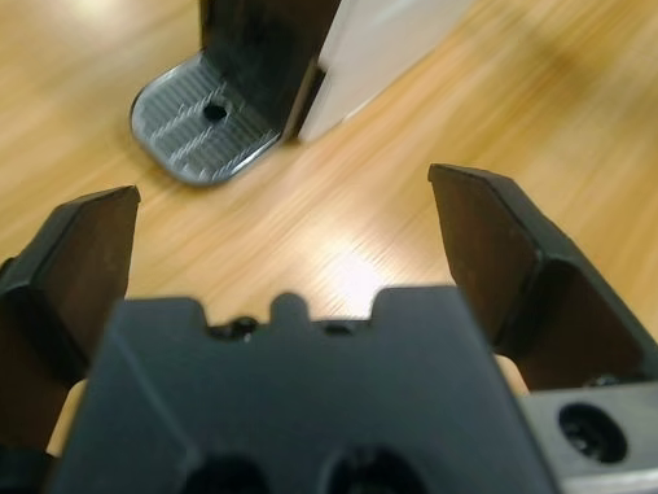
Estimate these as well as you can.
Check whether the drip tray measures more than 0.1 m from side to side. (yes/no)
No
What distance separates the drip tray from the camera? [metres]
0.256 m
